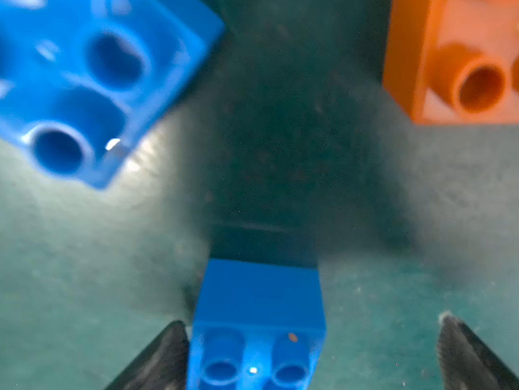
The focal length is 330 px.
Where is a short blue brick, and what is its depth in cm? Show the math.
Position in the image: (255, 343)
Endpoints: (191, 339), (319, 352)
Size in the image = √((319 - 191)² + (352 - 339)²) = 129 px
Real size ≈ 3.1 cm
Depth = focal length × real size / size in the image = 330 × 3.1 / 129 = 7.9 cm
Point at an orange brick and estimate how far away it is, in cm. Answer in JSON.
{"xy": [515, 5], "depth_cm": 5.1}
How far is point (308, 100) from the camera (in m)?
0.074
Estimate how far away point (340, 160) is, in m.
0.082
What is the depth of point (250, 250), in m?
0.092
